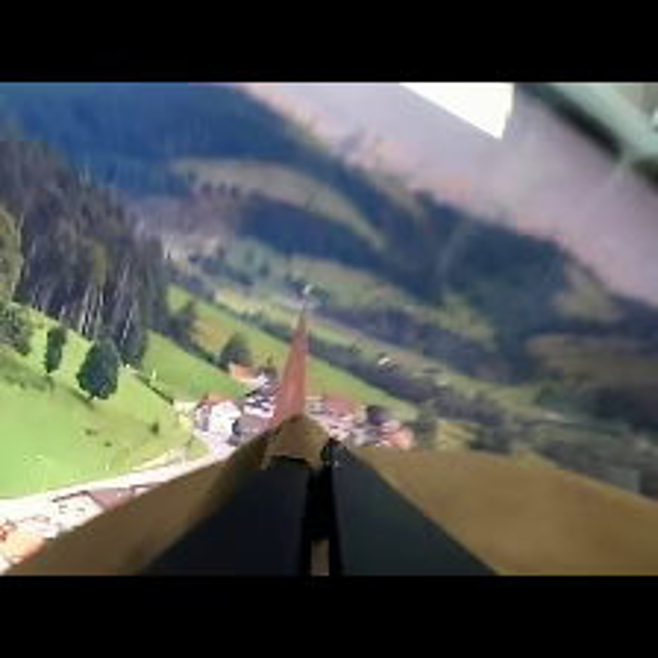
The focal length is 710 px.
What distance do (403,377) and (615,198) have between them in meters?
0.524

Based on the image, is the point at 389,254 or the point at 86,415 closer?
the point at 86,415

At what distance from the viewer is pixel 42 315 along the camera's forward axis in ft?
1.733

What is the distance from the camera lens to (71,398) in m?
0.527

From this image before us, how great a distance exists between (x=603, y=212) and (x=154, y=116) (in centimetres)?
66.1

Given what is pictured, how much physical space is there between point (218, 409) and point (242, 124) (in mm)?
273

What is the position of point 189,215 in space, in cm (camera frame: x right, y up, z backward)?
(-10.3, 11.0, -61.5)

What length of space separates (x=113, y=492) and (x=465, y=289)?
0.445 metres

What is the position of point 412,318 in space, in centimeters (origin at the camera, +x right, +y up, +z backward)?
(10.9, 2.5, -72.9)

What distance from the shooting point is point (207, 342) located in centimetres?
60.5

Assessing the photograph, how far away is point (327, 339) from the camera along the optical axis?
66.8 centimetres

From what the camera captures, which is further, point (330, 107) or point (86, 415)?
point (330, 107)

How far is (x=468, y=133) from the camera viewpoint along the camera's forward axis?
2.817 ft

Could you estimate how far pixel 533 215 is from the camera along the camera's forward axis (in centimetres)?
88.8

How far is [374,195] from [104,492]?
1.342 feet

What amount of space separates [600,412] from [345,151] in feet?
1.482

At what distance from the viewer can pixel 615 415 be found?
0.887 meters

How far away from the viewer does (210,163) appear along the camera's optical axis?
638mm

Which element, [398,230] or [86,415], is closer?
[86,415]

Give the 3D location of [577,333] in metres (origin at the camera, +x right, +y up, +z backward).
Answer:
(0.336, 0.011, -0.879)

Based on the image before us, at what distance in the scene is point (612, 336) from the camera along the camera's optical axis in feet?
3.027
